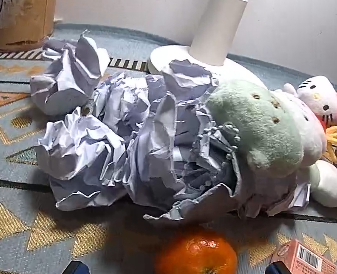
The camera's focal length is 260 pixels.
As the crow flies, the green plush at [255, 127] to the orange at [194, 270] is 65 millimetres.
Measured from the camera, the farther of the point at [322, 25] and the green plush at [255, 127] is the point at [322, 25].
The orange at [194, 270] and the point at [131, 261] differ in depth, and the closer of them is the orange at [194, 270].
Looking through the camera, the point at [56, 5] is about 346 millimetres away.
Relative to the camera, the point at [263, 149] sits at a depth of 102 millimetres.
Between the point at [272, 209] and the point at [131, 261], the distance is 96 millimetres.
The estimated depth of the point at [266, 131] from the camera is 103 millimetres.
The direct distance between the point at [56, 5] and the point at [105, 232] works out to 364 millimetres.
